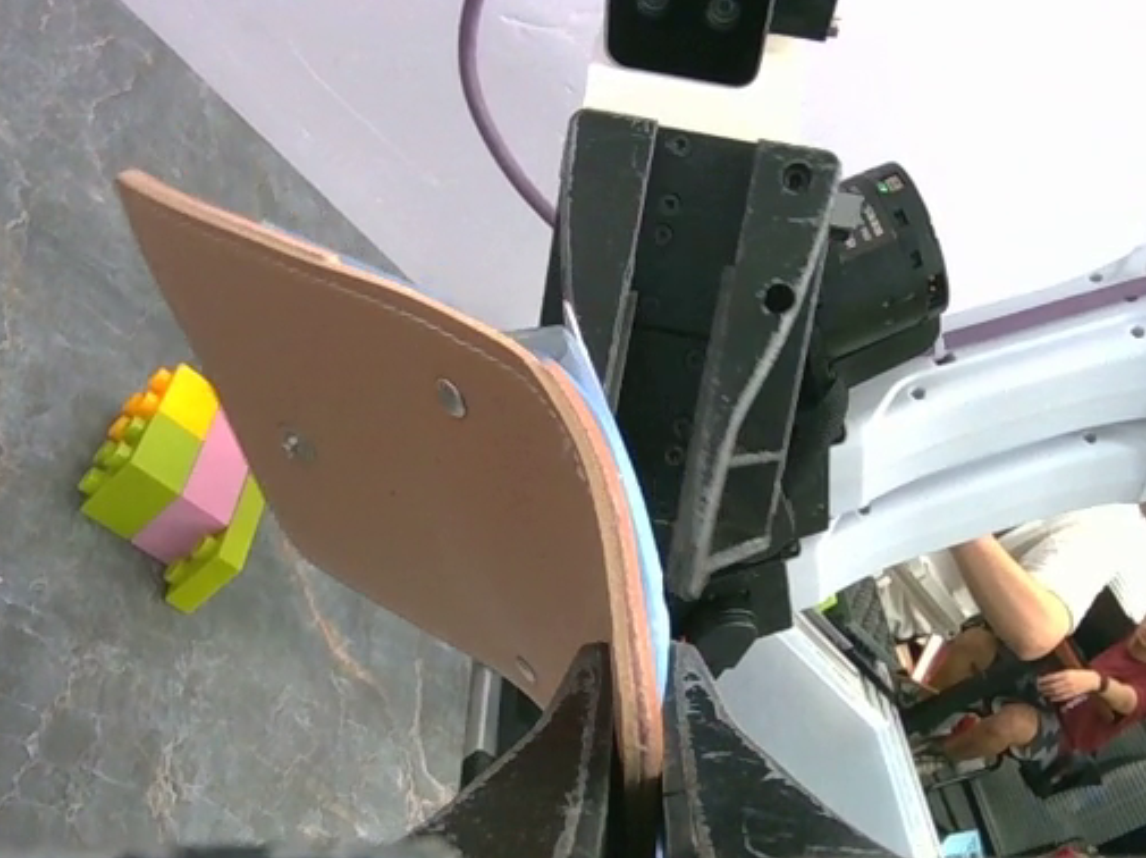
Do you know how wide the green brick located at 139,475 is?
It measures about 4.4 centimetres.

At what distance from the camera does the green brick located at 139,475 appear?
32.9 centimetres or so.

